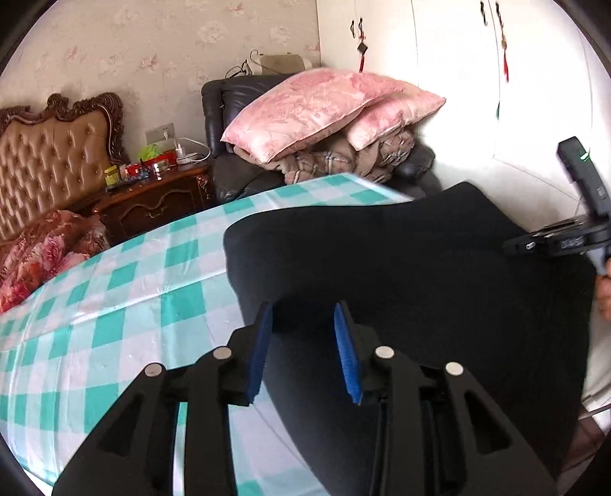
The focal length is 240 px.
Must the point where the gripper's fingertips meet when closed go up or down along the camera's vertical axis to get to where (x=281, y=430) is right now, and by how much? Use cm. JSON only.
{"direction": "down", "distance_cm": 9.4}

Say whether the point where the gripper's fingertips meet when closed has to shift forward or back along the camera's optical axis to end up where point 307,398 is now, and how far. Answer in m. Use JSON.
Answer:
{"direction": "back", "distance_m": 0.030}

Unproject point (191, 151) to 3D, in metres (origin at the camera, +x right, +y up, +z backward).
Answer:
(-0.586, 0.521, -1.041)

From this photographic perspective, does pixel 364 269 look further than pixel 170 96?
No

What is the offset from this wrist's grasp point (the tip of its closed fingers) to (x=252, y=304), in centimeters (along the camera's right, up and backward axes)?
(-3.3, 0.1, -1.7)

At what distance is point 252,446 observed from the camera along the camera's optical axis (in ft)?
0.399

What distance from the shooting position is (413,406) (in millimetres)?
51

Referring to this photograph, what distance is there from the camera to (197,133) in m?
1.152

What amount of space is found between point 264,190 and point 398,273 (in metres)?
0.535

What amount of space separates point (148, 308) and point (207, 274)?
8.7cm

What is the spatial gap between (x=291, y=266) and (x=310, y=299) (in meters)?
0.027

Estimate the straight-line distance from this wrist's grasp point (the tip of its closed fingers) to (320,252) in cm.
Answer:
4.9

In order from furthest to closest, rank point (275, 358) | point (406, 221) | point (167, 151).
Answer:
1. point (167, 151)
2. point (406, 221)
3. point (275, 358)

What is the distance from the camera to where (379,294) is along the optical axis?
14.4 cm

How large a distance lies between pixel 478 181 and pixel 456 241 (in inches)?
33.45

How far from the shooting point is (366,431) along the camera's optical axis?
0.264ft

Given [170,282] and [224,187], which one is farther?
[224,187]

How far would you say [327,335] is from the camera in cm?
12.0

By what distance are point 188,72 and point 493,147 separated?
5.060 feet

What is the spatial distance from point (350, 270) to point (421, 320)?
0.058 meters

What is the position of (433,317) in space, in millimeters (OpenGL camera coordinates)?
(83, -42, -133)

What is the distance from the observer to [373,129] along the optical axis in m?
0.711

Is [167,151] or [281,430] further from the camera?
[167,151]

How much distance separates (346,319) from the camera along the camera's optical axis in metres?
0.100

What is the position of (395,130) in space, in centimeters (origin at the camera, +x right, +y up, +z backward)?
(33.8, 45.8, -75.9)

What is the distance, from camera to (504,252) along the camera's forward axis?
18.1cm

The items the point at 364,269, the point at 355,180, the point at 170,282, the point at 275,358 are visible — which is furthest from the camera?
the point at 355,180
